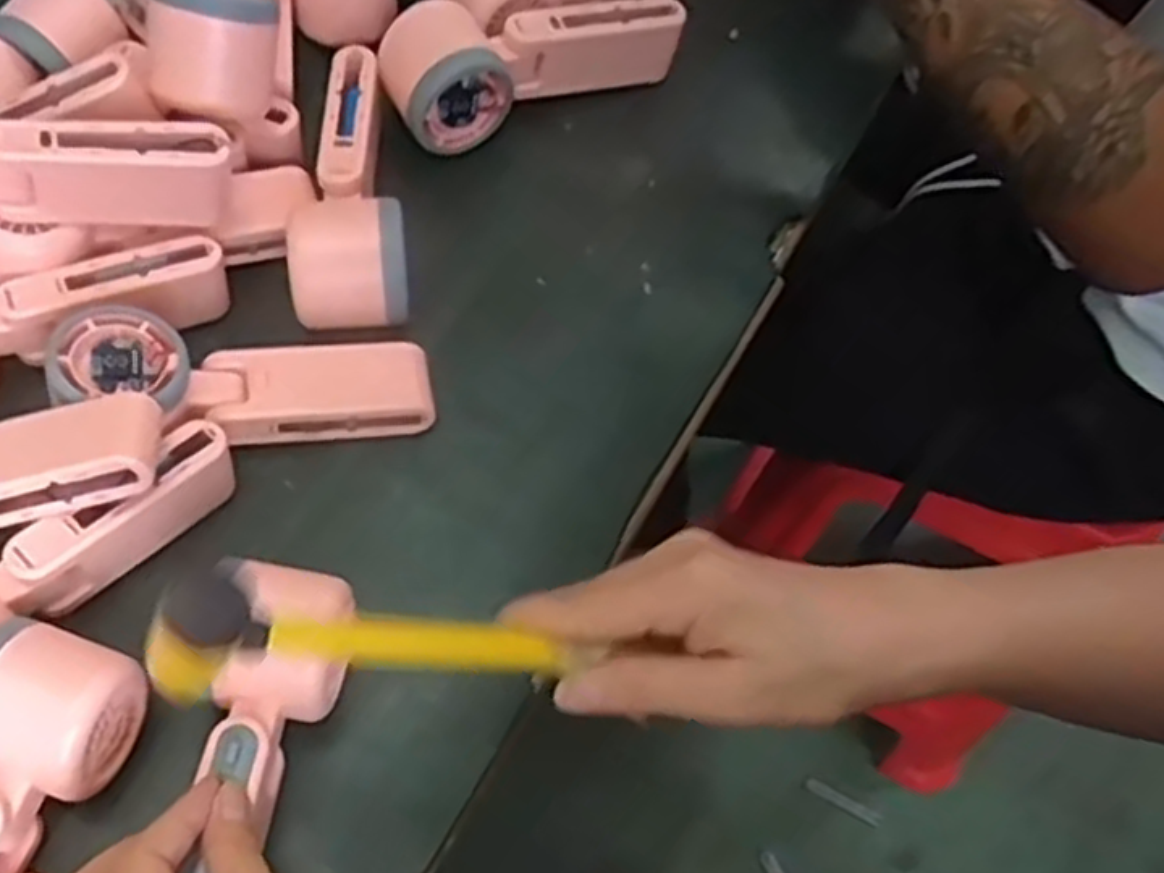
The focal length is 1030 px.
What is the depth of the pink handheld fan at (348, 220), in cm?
52.6
